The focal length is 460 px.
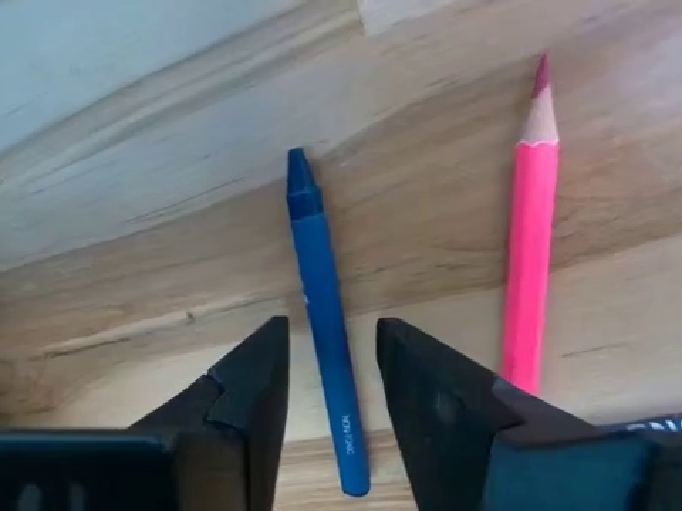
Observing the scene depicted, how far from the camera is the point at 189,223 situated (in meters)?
0.10

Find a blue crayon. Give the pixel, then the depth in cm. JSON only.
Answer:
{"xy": [321, 327], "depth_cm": 10.1}

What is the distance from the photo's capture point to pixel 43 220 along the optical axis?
10.9 cm

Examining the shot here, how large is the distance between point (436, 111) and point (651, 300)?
54mm

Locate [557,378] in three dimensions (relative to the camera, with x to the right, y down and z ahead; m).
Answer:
(0.045, 0.026, 0.099)

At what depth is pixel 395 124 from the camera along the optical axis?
0.289 feet

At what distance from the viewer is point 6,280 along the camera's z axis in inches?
4.61

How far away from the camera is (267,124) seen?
0.09 metres

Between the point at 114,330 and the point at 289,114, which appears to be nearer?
the point at 289,114

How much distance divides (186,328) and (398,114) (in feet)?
0.23

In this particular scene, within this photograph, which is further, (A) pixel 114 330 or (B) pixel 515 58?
(A) pixel 114 330

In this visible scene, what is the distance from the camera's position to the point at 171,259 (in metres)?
0.11

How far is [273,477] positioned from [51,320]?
0.08 metres

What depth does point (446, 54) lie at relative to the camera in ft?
0.27

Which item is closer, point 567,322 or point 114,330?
point 567,322

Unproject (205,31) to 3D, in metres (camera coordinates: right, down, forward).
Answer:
(-0.027, -0.044, 0.088)

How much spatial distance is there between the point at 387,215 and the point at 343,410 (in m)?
0.05

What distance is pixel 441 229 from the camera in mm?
93

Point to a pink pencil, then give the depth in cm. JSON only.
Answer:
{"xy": [527, 243], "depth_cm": 9.0}
